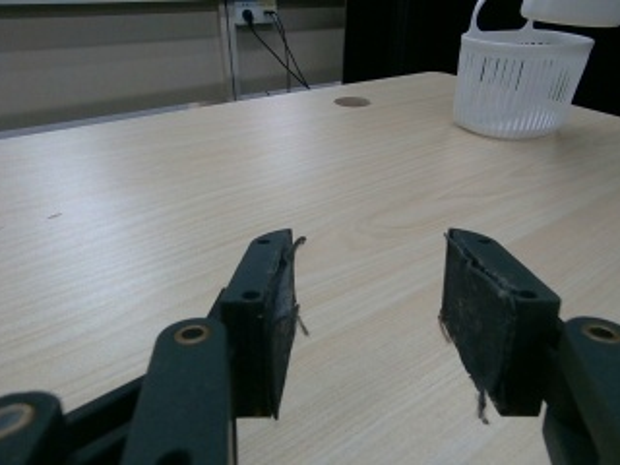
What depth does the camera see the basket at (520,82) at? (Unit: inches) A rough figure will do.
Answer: 16 in.
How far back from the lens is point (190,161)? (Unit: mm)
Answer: 382 mm.
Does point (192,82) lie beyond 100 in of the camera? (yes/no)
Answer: No.
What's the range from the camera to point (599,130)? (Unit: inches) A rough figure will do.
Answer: 19 in.
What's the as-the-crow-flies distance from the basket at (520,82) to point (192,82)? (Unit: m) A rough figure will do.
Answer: 1.27 m.
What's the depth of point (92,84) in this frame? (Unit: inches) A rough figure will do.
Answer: 52 in.
